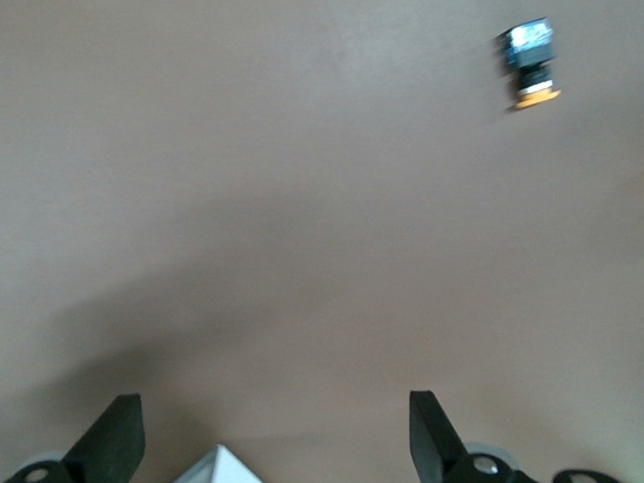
between the point at 302,92 and the point at 361,347 which is further from camera

point at 361,347

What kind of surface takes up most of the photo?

It is a plain, smooth, greyish-beige surface with soft shadows on it.

Given the point at 116,476 and the point at 467,276, return the one farther from the camera.

point at 467,276

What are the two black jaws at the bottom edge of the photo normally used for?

Gripping and holding objects

Find the depth of the spot at 530,64. Use mm. Just the number.

448

Depth to the point at 461,78, please. Use mm. Just the number.

472

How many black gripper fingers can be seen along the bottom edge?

There are two black gripper fingers.

